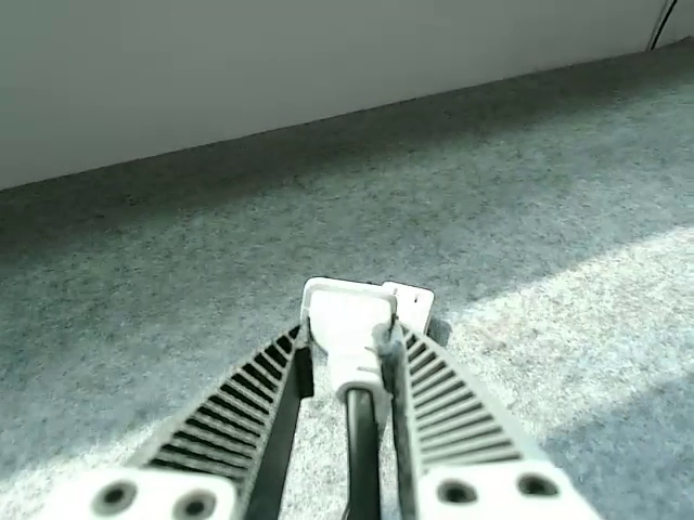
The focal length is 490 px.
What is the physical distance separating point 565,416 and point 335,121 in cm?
34.6

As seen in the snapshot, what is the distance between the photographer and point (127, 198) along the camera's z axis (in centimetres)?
39.1

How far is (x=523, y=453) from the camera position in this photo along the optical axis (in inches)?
3.15

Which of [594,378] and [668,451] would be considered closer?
[668,451]

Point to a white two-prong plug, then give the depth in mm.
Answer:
(345,319), 121 mm

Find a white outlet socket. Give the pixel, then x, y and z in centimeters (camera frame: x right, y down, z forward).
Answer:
(411,299), at (3.5, 2.2, 26.9)

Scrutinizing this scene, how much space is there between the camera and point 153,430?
23.8 cm

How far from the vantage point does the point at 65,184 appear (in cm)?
41.0

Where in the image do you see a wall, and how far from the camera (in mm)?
(271, 53), 434 mm

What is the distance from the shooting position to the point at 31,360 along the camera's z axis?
27.1cm

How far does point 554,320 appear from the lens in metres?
0.283

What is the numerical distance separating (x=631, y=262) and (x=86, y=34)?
422 mm

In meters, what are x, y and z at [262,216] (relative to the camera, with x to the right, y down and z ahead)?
(-0.063, -0.033, 0.368)

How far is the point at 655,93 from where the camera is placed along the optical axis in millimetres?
513

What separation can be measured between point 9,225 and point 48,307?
11.1 centimetres

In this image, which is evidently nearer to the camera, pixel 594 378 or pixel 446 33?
pixel 594 378

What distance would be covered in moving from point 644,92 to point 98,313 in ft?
1.815

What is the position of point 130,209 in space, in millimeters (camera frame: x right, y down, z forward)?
(-167, -39, 379)

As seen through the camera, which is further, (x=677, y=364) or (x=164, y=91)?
(x=164, y=91)

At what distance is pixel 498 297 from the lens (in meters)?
0.297
